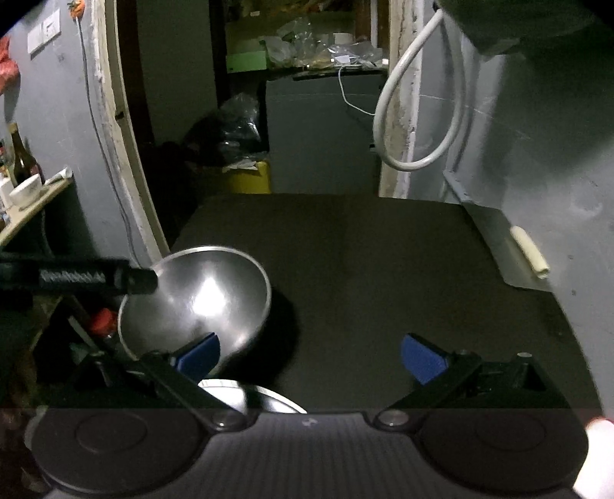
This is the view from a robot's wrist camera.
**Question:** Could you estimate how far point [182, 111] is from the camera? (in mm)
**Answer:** Roughly 1419 mm from the viewpoint.

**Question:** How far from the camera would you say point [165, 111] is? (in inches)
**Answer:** About 52.0 in.

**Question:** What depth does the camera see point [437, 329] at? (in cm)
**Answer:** It's roughly 23.7 cm from the lens.

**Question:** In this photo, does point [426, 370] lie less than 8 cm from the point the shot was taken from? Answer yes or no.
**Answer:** No

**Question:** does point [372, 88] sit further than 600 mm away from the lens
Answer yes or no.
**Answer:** Yes

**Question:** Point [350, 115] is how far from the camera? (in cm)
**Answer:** That's 88.9 cm.

